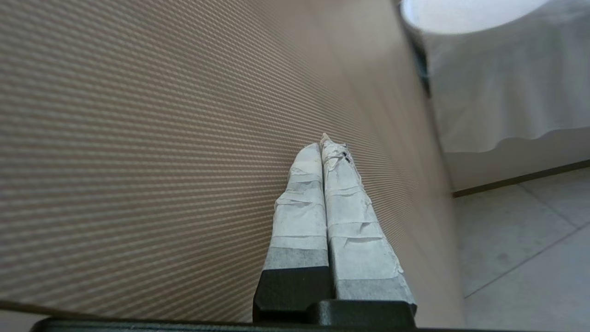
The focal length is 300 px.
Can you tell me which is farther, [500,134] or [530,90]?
[500,134]

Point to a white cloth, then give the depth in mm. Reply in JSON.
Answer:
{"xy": [507, 92], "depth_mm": 525}

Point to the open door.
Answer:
[184, 139]

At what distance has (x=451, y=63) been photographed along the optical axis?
1.634 ft

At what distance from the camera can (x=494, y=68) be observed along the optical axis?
1.617ft

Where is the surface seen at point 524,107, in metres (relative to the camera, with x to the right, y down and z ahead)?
(0.426, -0.115, 0.548)

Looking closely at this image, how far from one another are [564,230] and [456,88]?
458 millimetres

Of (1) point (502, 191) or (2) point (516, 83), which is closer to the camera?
(2) point (516, 83)

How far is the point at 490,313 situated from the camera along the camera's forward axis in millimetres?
662

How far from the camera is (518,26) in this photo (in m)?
0.445

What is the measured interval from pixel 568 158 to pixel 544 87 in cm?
30.3

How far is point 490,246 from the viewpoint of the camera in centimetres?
73.5

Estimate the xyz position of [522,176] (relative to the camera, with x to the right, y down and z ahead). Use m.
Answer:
(0.586, 0.020, 0.761)

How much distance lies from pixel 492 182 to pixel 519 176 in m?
0.066

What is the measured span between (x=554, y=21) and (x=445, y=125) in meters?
0.221

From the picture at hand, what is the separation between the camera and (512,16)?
17.49 inches

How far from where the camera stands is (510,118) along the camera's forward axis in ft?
1.871

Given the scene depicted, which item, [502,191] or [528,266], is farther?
[502,191]

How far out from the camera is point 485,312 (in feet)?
2.193
